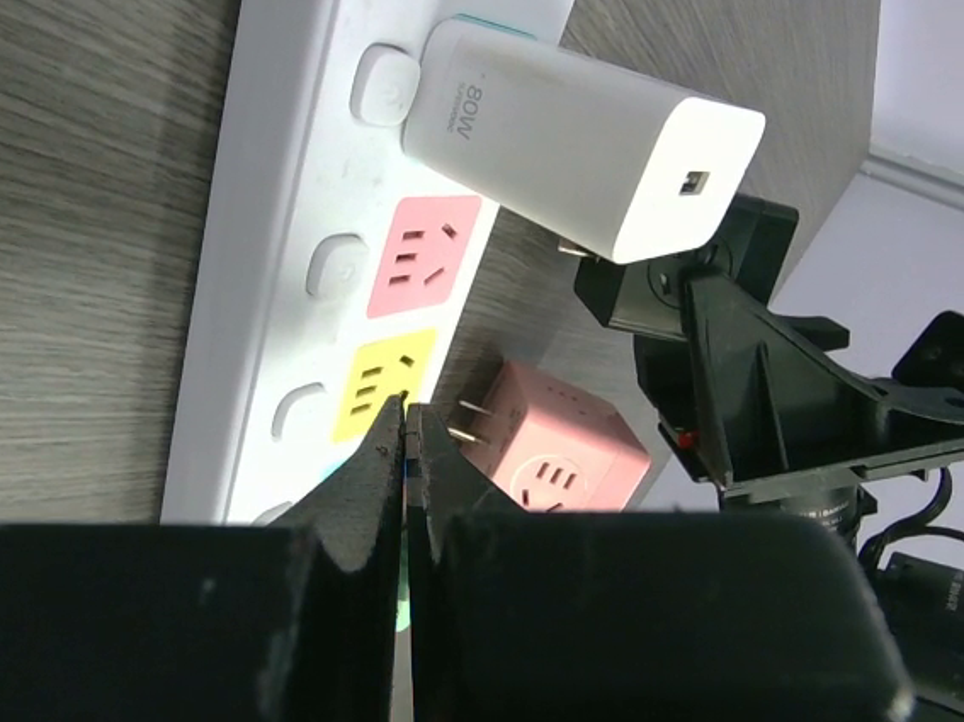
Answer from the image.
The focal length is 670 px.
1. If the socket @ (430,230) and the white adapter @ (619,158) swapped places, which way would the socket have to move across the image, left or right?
right
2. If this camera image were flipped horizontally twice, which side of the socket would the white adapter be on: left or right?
right
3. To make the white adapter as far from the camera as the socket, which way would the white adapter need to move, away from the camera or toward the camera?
away from the camera
